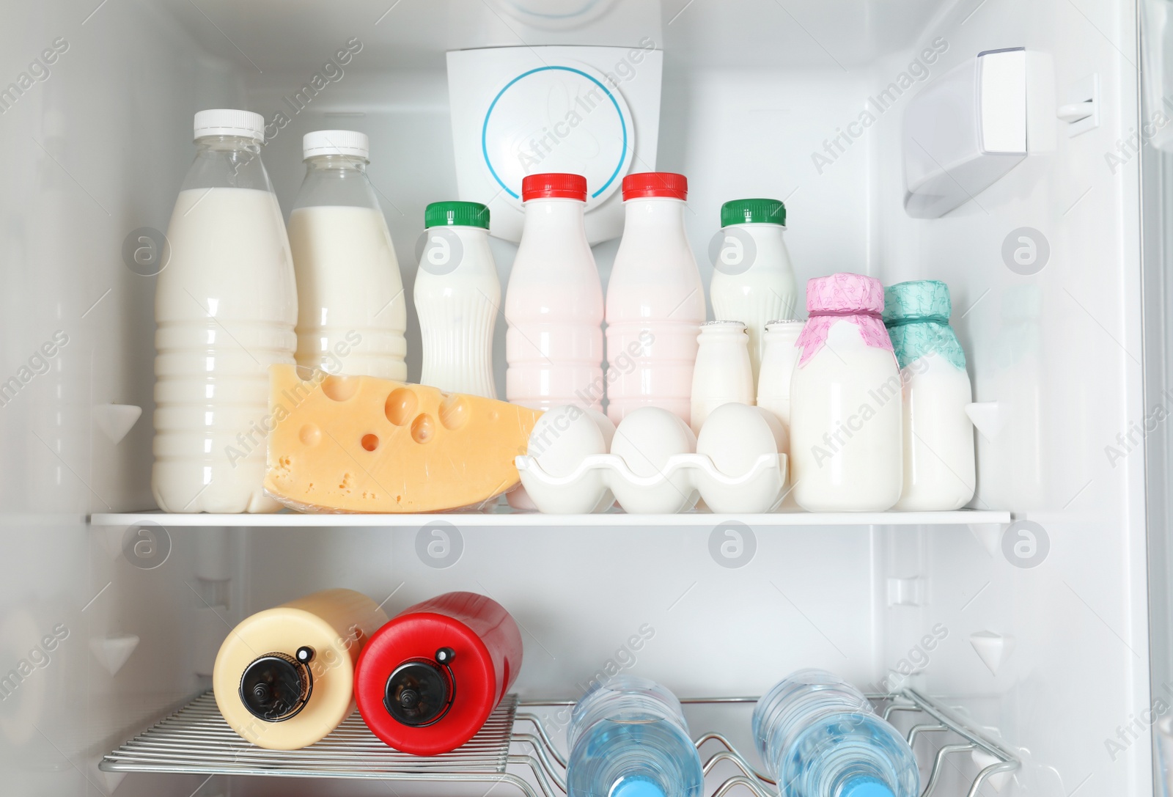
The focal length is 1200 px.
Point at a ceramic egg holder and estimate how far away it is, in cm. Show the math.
Position in the image: (655, 463)
Endpoints: (516, 463), (784, 460)
Size in the image = √((784 - 516)² + (463 - 460)²) = 268 px
Physical size ≈ 15.5 cm
Distance from the camera = focal length × physical size / size in the image = 1200 × 15.5 / 268 = 69.4 cm
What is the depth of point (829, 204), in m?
0.912
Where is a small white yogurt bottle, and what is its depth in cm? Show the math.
Position in the image: (844, 400)
Endpoints: (844, 273), (847, 511)
Size in the image = √((847 - 844)² + (511 - 273)²) = 238 px
Physical size ≈ 13.9 cm
Distance from the camera = focal length × physical size / size in the image = 1200 × 13.9 / 238 = 70.1 cm
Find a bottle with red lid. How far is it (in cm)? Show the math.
Position in the image: (654, 300)
Endpoints: (649, 404), (658, 171)
Size in the image = √((658 - 649)² + (404 - 171)²) = 233 px
Physical size ≈ 15.0 cm
Distance from the camera = focal length × physical size / size in the image = 1200 × 15.0 / 233 = 77.3 cm
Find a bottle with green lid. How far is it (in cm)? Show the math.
Position in the image: (930, 397)
Endpoints: (918, 279), (944, 509)
Size in the image = √((944 - 918)² + (509 - 279)²) = 231 px
Physical size ≈ 14.0 cm
Distance from the camera = focal length × physical size / size in the image = 1200 × 14.0 / 231 = 72.7 cm
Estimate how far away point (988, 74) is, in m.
0.671
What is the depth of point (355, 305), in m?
0.774
